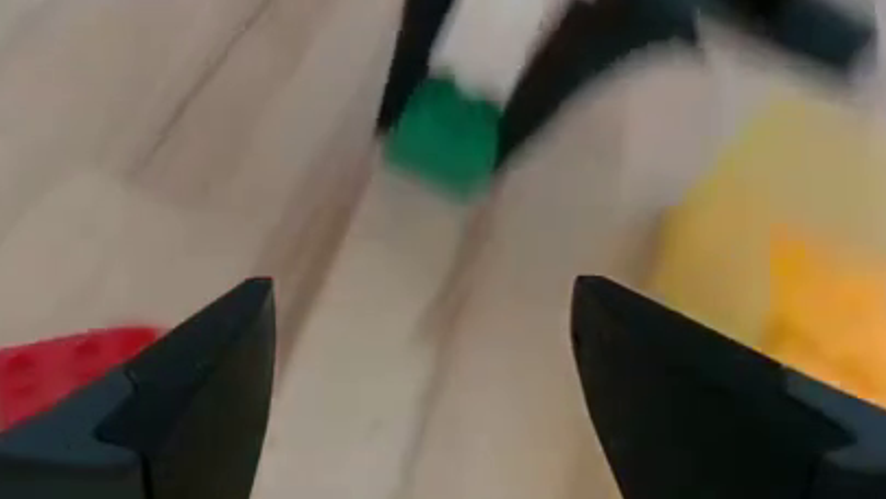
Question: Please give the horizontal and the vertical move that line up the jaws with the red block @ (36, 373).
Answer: left by 0.088 meters and down by 0.047 meters

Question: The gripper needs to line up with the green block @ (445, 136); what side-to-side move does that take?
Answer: right by 0.018 meters

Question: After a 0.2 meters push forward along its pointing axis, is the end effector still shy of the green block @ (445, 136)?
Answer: no

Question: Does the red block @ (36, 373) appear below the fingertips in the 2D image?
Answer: yes

